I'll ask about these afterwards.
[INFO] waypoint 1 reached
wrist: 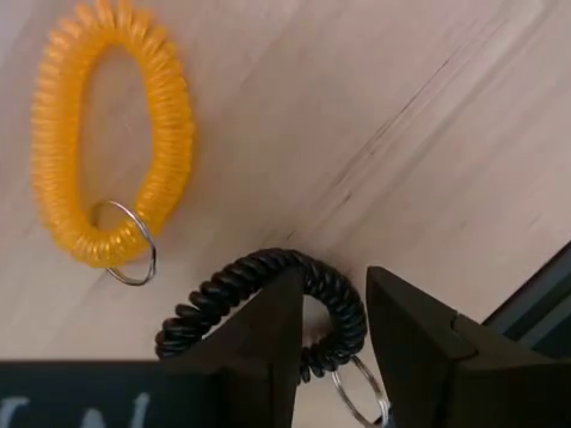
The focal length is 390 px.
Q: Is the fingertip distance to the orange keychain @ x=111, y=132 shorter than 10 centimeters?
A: Yes
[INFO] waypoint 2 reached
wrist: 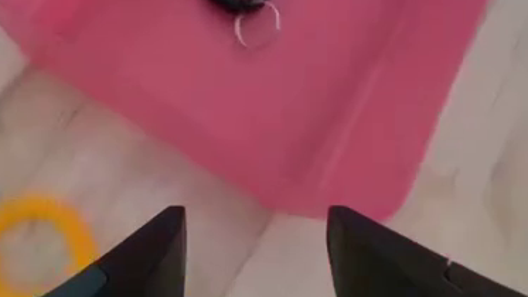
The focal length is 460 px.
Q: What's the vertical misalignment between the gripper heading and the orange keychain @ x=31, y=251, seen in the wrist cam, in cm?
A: Go 5.4 centimeters down.
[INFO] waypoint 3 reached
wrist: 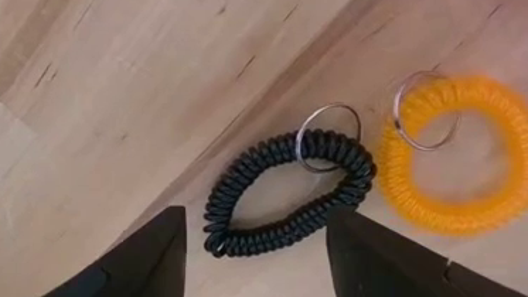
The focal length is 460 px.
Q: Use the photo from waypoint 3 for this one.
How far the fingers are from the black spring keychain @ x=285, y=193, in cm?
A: About 5.4 centimeters.
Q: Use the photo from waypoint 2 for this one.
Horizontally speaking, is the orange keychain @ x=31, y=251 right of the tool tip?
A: No
